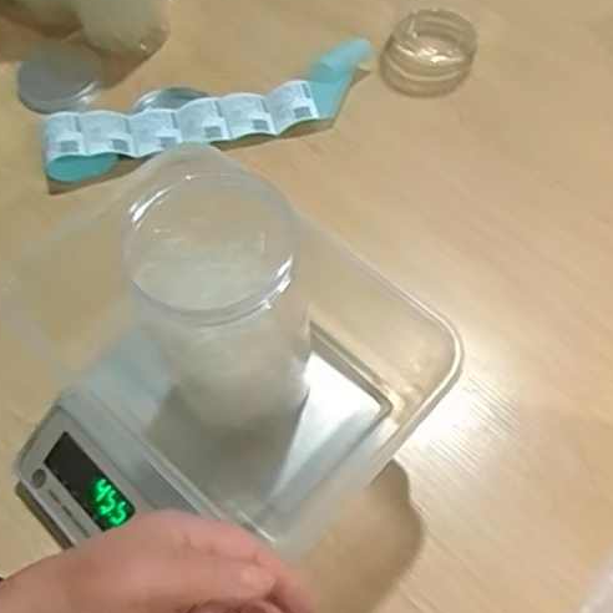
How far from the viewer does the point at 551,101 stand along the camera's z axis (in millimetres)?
763

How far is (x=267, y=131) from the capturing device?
74.7 cm

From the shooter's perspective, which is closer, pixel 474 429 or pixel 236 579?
pixel 236 579

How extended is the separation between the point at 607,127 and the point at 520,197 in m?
0.133

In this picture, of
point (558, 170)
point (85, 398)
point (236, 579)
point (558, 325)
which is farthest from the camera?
point (558, 170)

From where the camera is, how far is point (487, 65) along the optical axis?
0.802m

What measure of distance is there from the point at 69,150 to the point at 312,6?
1.276 feet

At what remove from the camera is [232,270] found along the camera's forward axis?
429 mm

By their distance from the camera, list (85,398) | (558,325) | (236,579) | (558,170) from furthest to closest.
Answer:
1. (558,170)
2. (558,325)
3. (85,398)
4. (236,579)

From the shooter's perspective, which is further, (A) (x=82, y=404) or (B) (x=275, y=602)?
(A) (x=82, y=404)

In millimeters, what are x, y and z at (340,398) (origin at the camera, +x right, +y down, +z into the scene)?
(25, 66, 524)

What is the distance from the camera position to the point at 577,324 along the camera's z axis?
649mm

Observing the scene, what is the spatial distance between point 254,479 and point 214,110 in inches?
15.51

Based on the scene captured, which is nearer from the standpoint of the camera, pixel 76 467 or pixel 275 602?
pixel 275 602

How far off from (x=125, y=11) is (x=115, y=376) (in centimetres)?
42.1

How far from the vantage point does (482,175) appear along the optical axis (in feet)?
2.339

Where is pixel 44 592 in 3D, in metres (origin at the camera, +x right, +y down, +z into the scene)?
(-0.106, 0.116, 0.298)

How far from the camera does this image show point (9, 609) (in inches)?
11.76

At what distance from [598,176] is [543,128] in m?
0.079

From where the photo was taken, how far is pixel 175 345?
0.420 metres

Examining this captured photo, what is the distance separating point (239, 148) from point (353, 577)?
418mm

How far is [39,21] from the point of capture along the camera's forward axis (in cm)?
77.5

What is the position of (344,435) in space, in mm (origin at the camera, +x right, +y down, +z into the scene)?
(28, 93, 525)
